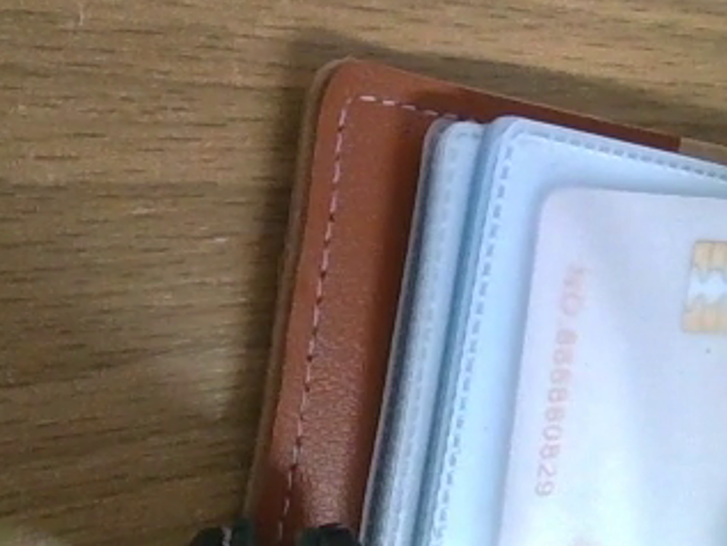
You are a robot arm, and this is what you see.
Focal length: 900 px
In this picture, how far from the camera is the white credit card at (640,437), in cm?
Answer: About 11 cm.
If I'm looking through this camera, how far away is the surface at (590,459), in cm?
Answer: About 11 cm.
In this picture, how far from the camera is the card holder at (340,297), in cm?
Answer: About 10 cm.
How far is the surface at (393,177) from where the picture was taken, in cm?
Answer: About 10 cm.
Less than 20 cm between the lens and the surface at (301,164)? (Y/N)
Answer: Y.
For the log: distance between the white credit card at (640,437) and the surface at (301,164), in cm?
Answer: About 6 cm.
